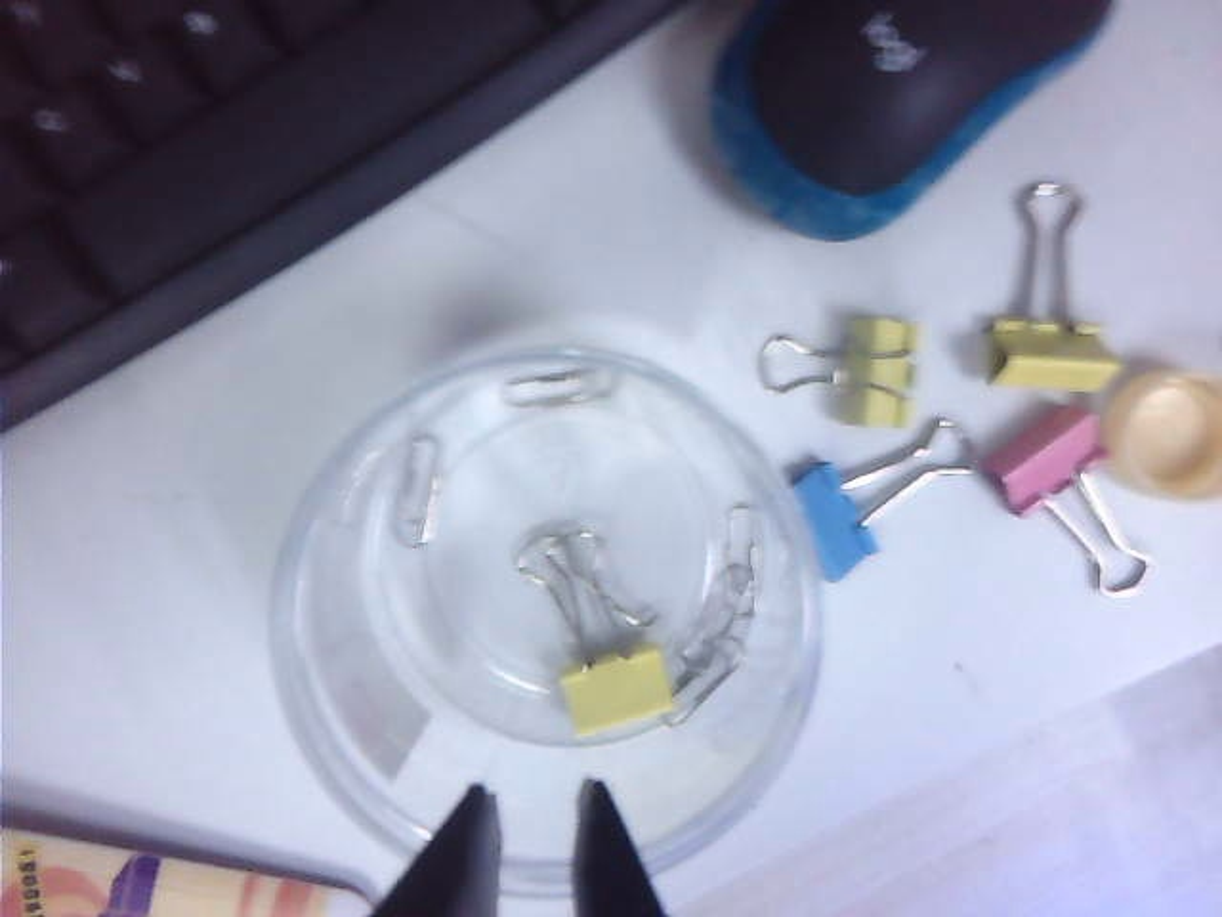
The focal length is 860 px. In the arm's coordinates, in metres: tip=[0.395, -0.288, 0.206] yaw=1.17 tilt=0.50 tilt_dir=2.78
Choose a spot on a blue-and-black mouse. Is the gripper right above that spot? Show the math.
Blue-and-black mouse: at (846, 100)
Spot straight below the gripper: (598, 611)
Error right in the image ≈ 0.049 m
Error up in the image ≈ 0.111 m
Image right, in the arm's axes = (cos(yaw), sin(yaw)) = (cos(1.17), sin(1.17)) = (0.390, 0.921)
Image up, in the arm's axes = (-sin(yaw), cos(yaw)) = (-0.921, 0.390)
Move = error right × image right + error up × image up = 0.049 × (0.390, 0.921) + 0.111 × (-0.921, 0.390) = (-0.083, 0.088) m
Target = tip + move = (0.395, -0.288) + (-0.083, 0.088) = (0.312, -0.200) m
Length of the move = √((-0.083)² + 0.088²) = 0.121 m
Lined up (within 0.02 m)? 0.121 ≥ 0.02, so no
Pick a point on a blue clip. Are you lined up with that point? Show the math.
Blue clip: at (837, 524)
Spot straight below the gripper: (598, 611)
Error right in the image ≈ 0.057 m
Error up in the image ≈ 0.024 m
Image right, in the arm's axes = (cos(yaw), sin(yaw)) = (cos(1.17), sin(1.17)) = (0.390, 0.921)
Image up, in the arm's axes = (-sin(yaw), cos(yaw)) = (-0.921, 0.390)
Move = error right × image right + error up × image up = 0.057 × (0.390, 0.921) + 0.024 × (-0.921, 0.390) = (0.000, 0.062) m
Target = tip + move = (0.395, -0.288) + (0.000, 0.062) = (0.395, -0.226) m
Length of the move = √(0.000² + 0.062²) = 0.062 m
Lined up (within 0.02 m)? 0.062 ≥ 0.02, so no
